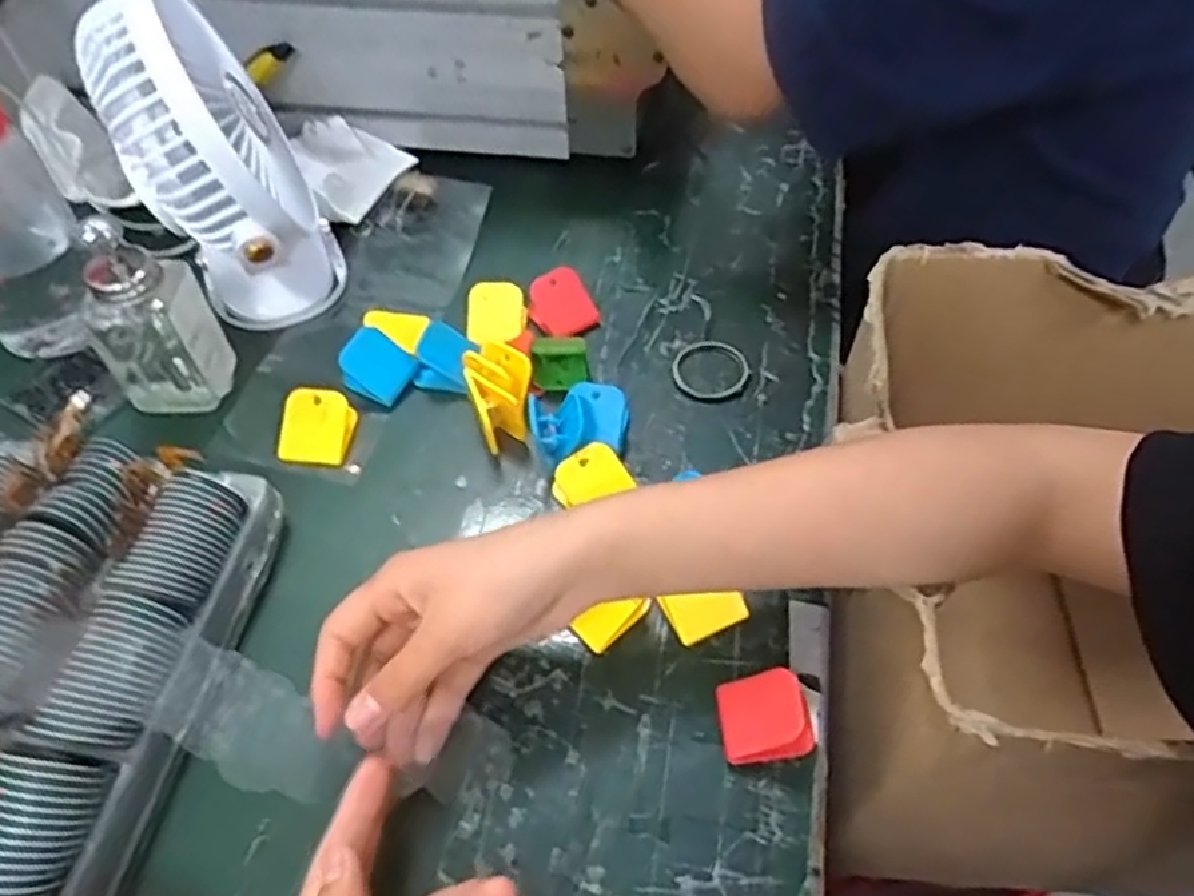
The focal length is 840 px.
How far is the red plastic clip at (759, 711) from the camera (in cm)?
38.9
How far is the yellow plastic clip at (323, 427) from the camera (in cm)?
49.9
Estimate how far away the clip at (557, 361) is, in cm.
51.4
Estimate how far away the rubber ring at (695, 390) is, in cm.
52.4
